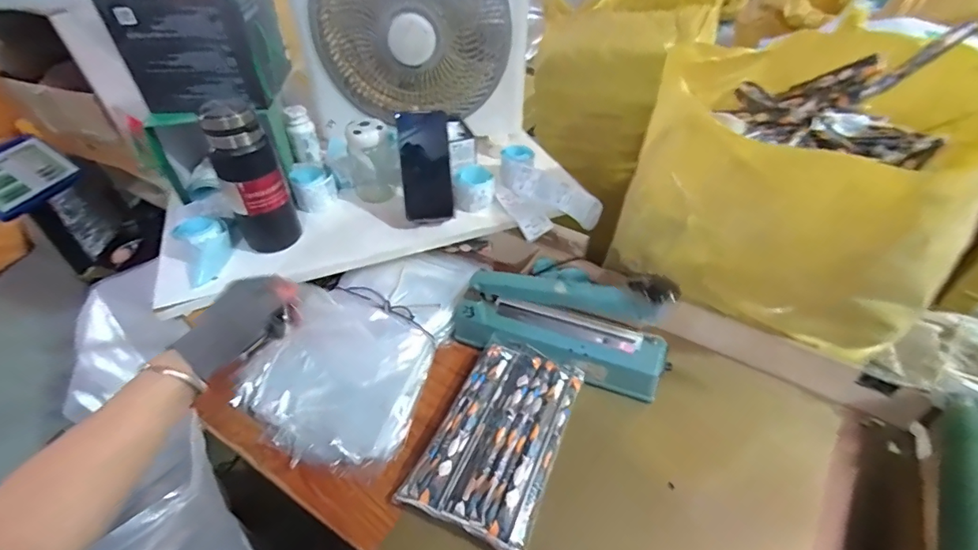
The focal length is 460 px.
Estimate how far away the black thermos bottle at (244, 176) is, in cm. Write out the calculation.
Opposite edges: (218, 99), (282, 250)
Physical span across the view ≈ 23.6 cm
Span in pixels = √((282 − 218)² + (250 − 99)²) = 164 px
Depth = focal length × physical span ÷ span in pixels = 460 × 23.6 ÷ 164 = 66.2 cm
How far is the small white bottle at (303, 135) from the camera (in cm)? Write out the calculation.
Opposite edges: (293, 105), (311, 163)
Physical span across the view ≈ 11.3 cm
Span in pixels = √((311 − 293)² + (163 − 105)²) = 61 px
Depth = focal length × physical span ÷ span in pixels = 460 × 11.3 ÷ 61 = 85.2 cm
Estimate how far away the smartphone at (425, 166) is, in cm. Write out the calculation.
Opposite edges: (422, 112), (428, 222)
Physical span across the view ≈ 17.7 cm
Span in pixels = √((428 − 422)² + (222 − 112)²) = 110 px
Depth = focal length × physical span ÷ span in pixels = 460 × 17.7 ÷ 110 = 74.0 cm
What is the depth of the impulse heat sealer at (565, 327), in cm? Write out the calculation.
Opposite edges: (462, 297), (669, 366)
Physical span across the view ≈ 30.8 cm
Span in pixels = √((669 − 462)² + (366 − 297)²) = 218 px
Depth = focal length × physical span ÷ span in pixels = 460 × 30.8 ÷ 218 = 65.0 cm
